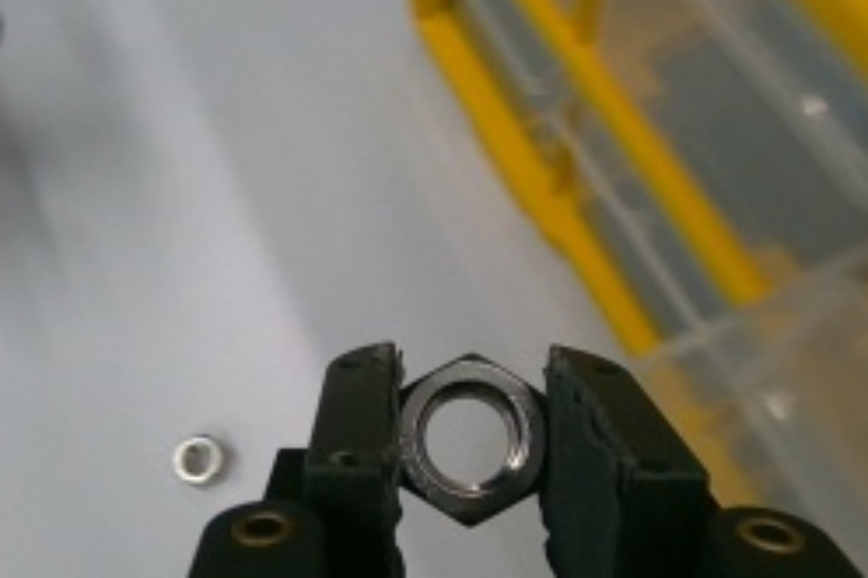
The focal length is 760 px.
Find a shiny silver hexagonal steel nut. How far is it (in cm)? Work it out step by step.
Location: (470, 376)
Opposite edges: (472, 355), (472, 523)
Span in the image = 523 - 355 = 168 px
True span ≈ 2.2 cm
Distance from the camera = focal length × true span / span in the image = 760 × 2.2 / 168 = 10.0 cm
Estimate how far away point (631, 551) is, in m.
0.074
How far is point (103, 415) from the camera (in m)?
0.359
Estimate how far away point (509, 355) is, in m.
0.346
